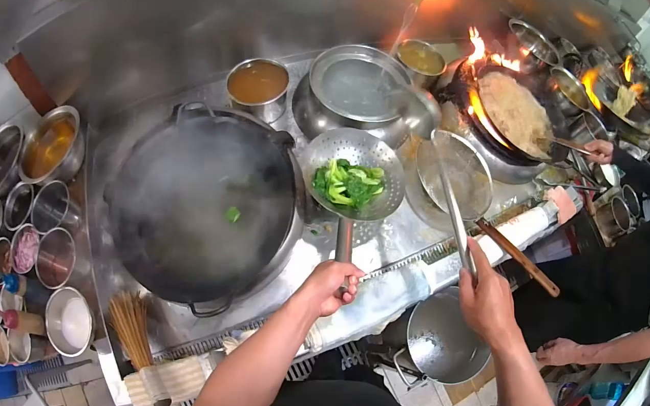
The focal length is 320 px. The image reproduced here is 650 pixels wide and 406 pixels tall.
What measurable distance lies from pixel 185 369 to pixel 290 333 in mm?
363

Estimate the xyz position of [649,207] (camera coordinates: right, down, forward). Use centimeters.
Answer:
(159.5, -0.5, 93.6)

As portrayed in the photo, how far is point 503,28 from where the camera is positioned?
1181mm

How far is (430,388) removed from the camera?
1308 millimetres

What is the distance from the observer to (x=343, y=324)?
652 mm

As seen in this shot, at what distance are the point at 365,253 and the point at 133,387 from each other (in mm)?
710

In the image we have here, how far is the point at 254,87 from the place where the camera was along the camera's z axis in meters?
0.90

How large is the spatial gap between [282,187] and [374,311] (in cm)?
34.1

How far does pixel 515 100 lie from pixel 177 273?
3.841 ft

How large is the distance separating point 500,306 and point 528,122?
2.666 ft

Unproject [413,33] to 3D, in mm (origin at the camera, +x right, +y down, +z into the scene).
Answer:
(363, -736, 1184)

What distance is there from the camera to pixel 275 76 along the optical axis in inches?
36.11

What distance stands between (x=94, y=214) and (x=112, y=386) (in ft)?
1.58

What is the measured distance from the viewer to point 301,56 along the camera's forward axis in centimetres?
104.1

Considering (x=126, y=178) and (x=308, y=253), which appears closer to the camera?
(x=126, y=178)

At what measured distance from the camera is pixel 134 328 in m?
0.61

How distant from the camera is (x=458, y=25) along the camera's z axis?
47.18 inches

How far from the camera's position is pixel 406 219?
35.30 inches

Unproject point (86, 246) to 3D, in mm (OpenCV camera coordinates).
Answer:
(-680, 110, 701)
